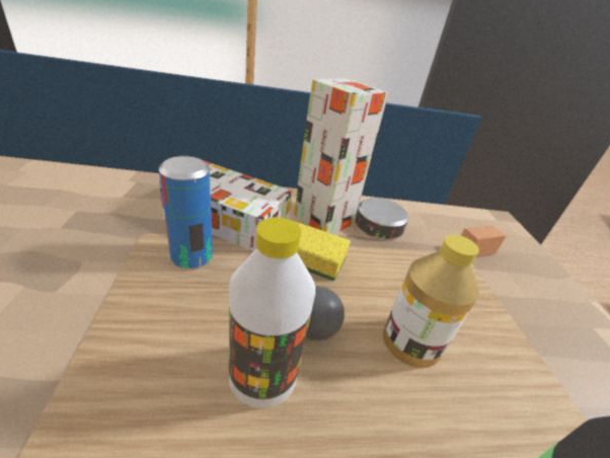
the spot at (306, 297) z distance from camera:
0.237 meters
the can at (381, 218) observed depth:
0.527 meters
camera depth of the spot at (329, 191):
0.482 meters
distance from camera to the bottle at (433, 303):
0.300 meters
